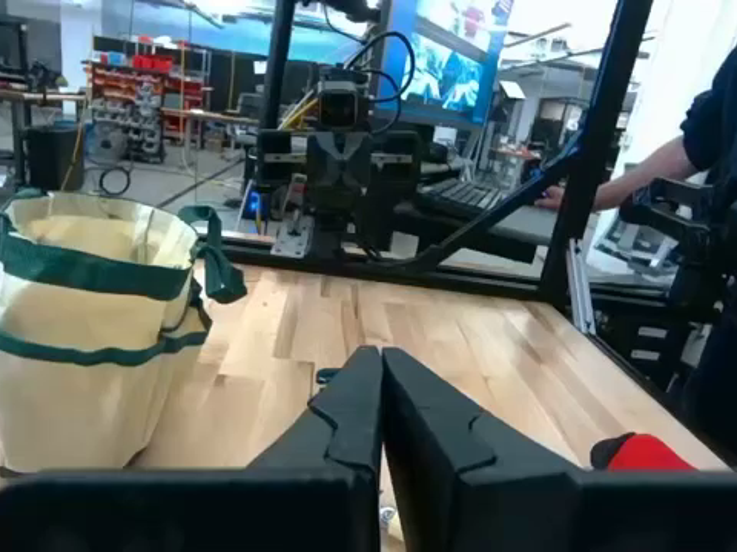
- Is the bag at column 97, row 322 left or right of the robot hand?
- Easy: left.
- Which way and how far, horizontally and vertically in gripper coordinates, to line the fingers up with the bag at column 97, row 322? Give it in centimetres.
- Go 15.3 centimetres to the left and 6.9 centimetres down.
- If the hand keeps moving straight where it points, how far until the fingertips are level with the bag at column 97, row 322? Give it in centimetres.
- 17.2 centimetres along the approach axis.
